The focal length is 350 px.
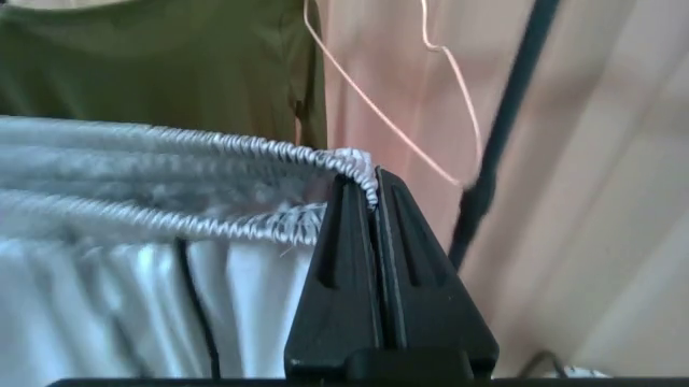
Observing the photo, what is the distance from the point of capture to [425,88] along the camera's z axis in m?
0.613

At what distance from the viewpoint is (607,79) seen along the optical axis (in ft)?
1.736

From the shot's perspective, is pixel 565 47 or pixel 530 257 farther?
pixel 530 257

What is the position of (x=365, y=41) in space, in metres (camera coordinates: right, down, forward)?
(0.038, -0.263, 0.597)

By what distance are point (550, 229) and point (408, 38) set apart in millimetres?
472

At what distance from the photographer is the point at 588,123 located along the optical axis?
570mm

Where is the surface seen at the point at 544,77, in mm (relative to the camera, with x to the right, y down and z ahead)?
(320, -186, 552)

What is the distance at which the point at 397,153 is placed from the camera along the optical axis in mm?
697

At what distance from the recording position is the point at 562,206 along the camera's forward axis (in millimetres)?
668

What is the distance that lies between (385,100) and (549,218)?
15.74 inches

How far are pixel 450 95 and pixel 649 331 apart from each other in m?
0.614

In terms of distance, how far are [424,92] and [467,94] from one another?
0.073 metres

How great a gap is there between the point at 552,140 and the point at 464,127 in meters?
0.149

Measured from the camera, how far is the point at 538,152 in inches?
24.36

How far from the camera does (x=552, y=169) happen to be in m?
0.628

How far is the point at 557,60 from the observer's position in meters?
0.534

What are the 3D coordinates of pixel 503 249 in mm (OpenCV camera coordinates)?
(349, 121, 760)

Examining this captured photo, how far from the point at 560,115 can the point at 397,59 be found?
0.286 meters

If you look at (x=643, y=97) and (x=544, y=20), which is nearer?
(x=544, y=20)

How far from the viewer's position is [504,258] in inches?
30.40

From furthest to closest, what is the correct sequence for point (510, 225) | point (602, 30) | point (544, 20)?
point (510, 225) → point (602, 30) → point (544, 20)

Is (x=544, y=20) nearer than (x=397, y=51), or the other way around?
(x=544, y=20)

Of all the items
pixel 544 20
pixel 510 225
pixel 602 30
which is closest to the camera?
pixel 544 20
